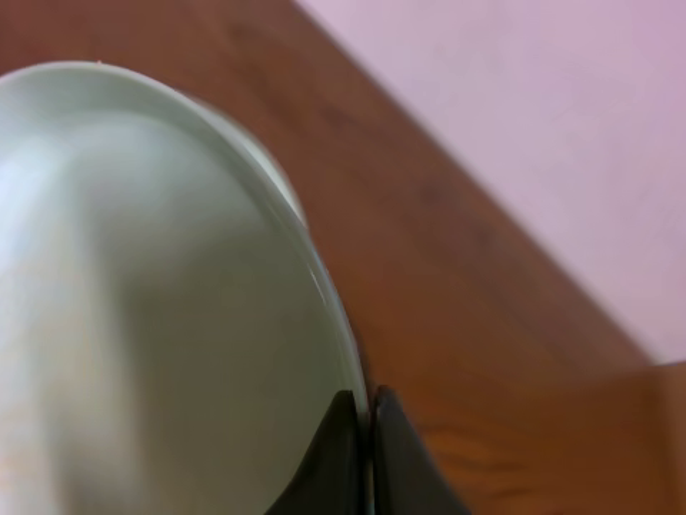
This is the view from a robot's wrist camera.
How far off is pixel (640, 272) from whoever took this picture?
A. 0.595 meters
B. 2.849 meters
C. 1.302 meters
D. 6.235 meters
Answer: A
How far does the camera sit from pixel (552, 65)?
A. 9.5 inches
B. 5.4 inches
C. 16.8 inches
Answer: C
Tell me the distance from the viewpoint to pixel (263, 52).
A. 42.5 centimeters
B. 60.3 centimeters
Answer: A
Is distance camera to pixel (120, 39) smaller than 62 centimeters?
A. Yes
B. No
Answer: A
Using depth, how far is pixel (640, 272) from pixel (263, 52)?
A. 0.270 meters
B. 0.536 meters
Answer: B
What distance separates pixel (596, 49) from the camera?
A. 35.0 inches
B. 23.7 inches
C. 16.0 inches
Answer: C
